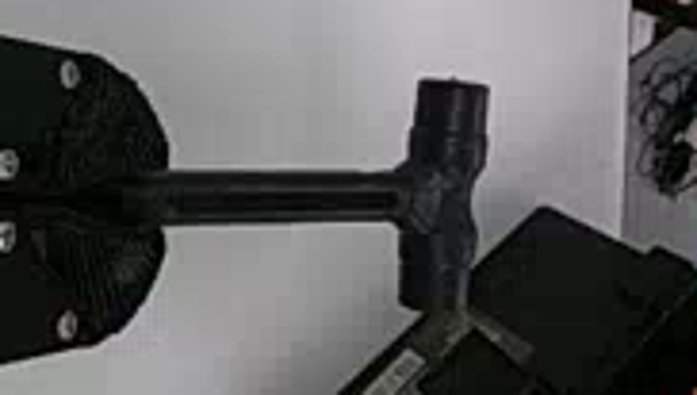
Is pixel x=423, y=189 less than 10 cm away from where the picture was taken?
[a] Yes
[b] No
[b] No
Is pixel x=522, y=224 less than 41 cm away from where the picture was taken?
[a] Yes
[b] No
[b] No
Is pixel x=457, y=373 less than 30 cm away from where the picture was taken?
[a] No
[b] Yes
[a] No
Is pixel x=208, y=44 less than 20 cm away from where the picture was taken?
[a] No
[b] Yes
[a] No
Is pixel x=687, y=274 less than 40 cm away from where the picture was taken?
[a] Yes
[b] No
[b] No
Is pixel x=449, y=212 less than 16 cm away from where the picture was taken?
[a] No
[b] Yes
[a] No
